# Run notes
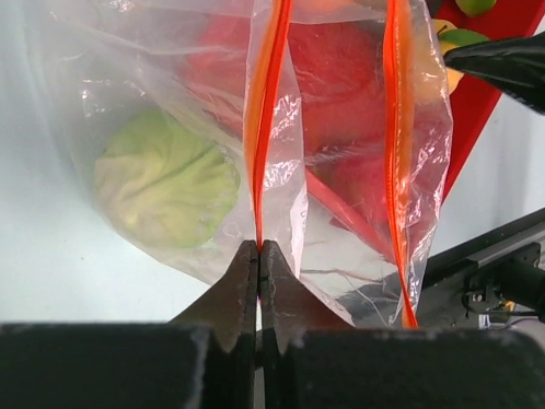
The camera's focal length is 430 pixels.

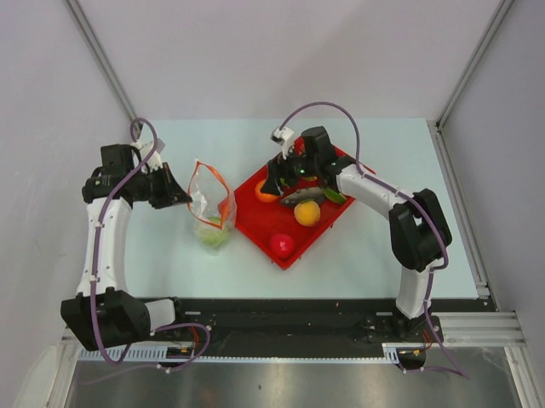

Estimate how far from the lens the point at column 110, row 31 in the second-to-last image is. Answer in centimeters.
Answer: approx. 30.2 centimeters
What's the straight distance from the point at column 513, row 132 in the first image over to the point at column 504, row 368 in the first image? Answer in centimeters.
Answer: approx. 69.3 centimeters
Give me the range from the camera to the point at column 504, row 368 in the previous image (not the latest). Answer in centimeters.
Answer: approx. 3.3 centimeters
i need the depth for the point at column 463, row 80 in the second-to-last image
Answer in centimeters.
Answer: approx. 47.8 centimeters
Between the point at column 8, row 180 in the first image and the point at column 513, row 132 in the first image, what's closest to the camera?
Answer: the point at column 8, row 180 in the first image
